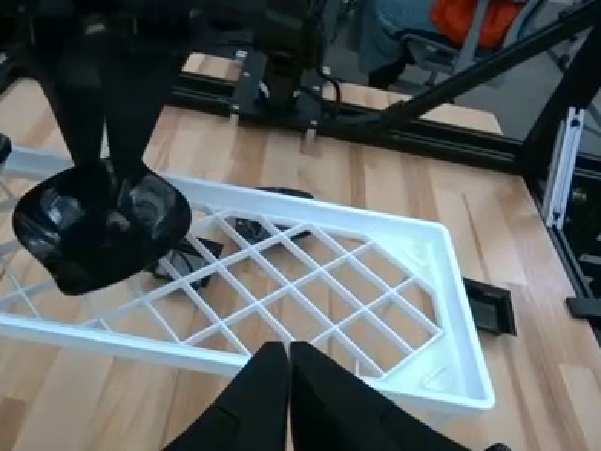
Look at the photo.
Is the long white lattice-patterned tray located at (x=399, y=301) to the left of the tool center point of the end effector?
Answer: No
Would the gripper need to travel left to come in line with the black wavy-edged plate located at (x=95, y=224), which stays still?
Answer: Yes
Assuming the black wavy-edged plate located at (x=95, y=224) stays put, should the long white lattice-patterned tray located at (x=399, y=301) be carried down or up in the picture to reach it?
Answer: Up
